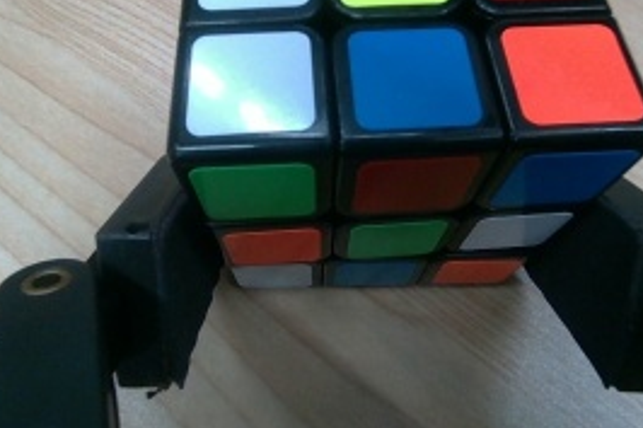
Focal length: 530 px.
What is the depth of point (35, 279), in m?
0.062
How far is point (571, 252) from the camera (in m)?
0.076
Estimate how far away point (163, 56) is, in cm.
13.3
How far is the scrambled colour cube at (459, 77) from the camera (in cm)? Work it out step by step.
Real size ≈ 4.9 cm
Edge pixels: (175, 77), (639, 77)
Apparent size = 639 − 175 = 464 px
Distance from the camera = focal length × real size ÷ apparent size = 530 × 4.9 ÷ 464 = 5.6 cm
